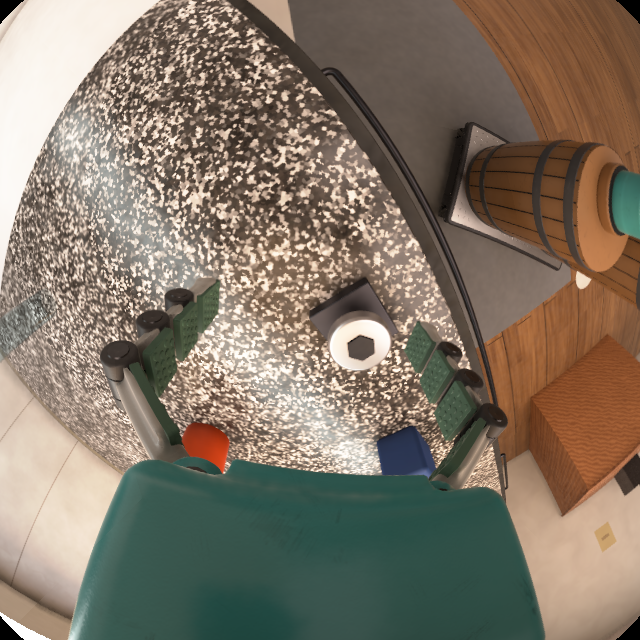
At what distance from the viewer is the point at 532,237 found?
59.7 centimetres

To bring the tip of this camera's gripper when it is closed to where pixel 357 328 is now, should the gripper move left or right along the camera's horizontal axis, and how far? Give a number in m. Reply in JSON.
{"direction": "right", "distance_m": 0.033}

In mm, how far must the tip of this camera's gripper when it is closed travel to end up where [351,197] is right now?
136

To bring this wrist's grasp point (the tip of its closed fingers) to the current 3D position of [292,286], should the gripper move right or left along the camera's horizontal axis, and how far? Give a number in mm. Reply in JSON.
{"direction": "left", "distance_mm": 27}

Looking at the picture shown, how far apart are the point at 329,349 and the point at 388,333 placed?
0.181 ft

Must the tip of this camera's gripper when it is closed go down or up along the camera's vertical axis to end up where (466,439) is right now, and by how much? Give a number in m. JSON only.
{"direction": "down", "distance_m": 0.043}

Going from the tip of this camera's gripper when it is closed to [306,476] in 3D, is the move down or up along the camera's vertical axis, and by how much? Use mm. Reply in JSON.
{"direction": "down", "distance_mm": 33}

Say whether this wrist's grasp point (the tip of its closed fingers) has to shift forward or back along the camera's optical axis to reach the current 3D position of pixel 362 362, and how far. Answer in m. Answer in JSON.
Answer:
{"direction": "forward", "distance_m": 0.094}

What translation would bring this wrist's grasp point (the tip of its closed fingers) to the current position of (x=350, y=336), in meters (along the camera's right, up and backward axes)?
(0.028, -0.016, -0.080)

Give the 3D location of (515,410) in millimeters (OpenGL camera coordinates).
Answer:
(1768, -818, -1819)

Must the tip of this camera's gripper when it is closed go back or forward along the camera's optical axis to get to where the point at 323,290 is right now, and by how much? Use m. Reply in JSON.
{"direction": "forward", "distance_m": 0.119}

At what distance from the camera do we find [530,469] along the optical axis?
6.747 feet

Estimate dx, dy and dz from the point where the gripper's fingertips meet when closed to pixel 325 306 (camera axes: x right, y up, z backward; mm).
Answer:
(7, 12, -111)

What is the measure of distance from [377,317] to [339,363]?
0.06 meters

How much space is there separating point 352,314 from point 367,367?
56mm

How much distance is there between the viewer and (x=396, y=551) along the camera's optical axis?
0.03 metres

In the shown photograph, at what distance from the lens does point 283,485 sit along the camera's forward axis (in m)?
0.04

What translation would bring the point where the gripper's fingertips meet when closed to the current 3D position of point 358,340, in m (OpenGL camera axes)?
(0.035, -0.020, -0.078)

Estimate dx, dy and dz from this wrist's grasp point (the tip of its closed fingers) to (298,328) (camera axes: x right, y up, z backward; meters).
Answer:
(-0.023, -0.011, -0.141)

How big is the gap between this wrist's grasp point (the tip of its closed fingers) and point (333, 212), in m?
0.13
